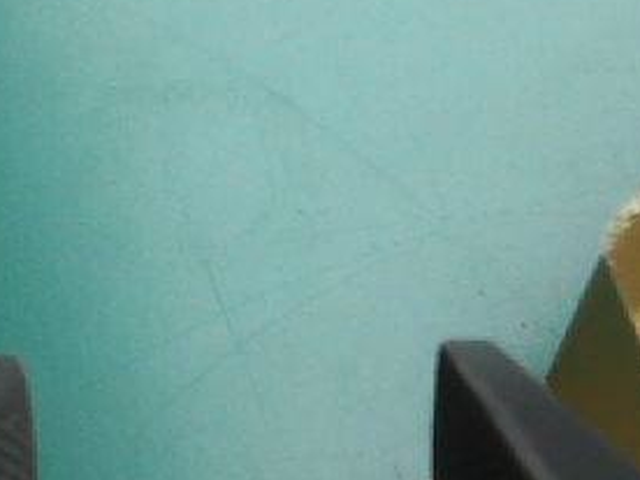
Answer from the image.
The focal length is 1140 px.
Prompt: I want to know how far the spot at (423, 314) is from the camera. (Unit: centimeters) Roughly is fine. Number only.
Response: 43

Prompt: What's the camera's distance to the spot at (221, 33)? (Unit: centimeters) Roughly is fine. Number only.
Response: 47

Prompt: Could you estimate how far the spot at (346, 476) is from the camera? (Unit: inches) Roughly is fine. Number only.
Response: 16

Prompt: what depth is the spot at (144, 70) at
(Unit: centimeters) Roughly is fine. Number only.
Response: 47

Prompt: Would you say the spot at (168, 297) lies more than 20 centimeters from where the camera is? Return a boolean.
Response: True

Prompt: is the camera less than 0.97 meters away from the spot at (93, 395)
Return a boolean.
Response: True

